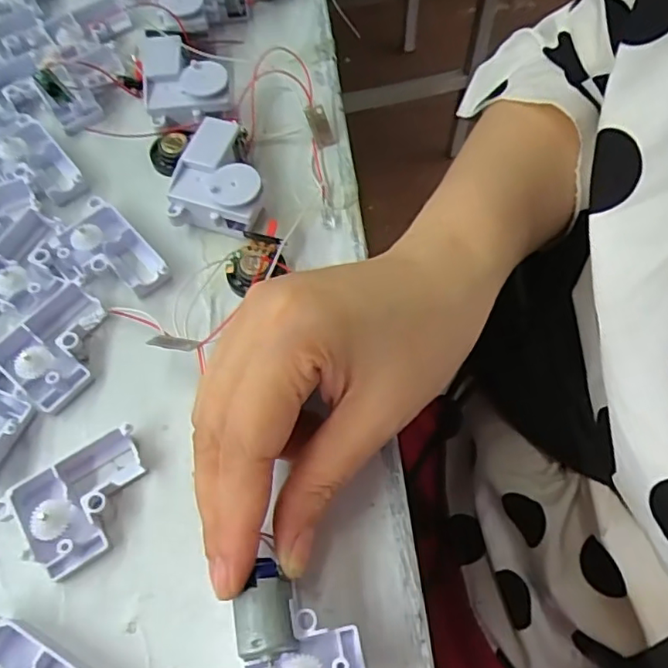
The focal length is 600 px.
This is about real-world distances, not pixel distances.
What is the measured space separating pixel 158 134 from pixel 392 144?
87.7 cm

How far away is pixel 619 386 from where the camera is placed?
9.00 inches

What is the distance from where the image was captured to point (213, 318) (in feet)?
0.830

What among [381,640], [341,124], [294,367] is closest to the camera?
[294,367]

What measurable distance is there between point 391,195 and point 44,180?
0.942 m

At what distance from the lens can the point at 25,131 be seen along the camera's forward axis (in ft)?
0.961

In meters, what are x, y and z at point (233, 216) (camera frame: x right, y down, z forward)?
(-0.043, -0.050, 0.256)

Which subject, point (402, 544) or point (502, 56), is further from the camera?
point (502, 56)

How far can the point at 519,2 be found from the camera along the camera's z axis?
1272mm

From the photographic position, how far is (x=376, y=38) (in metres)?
1.155

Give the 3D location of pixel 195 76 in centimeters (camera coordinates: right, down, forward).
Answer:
(-6.6, -12.2, 28.3)

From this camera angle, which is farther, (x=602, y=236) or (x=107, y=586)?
(x=602, y=236)

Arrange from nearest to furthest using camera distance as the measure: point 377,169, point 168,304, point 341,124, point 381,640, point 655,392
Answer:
point 381,640
point 655,392
point 168,304
point 341,124
point 377,169

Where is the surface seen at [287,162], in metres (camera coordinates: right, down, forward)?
(-0.023, -0.083, 0.291)

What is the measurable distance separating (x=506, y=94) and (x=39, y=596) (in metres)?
0.313

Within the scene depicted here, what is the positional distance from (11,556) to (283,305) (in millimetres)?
137

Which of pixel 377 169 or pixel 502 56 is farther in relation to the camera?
pixel 377 169

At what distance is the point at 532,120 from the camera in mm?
294

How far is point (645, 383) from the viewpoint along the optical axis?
0.225m

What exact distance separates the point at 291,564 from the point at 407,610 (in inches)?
1.84

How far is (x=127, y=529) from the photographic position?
0.708ft

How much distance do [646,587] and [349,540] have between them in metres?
0.178

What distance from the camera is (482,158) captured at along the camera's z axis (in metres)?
0.282
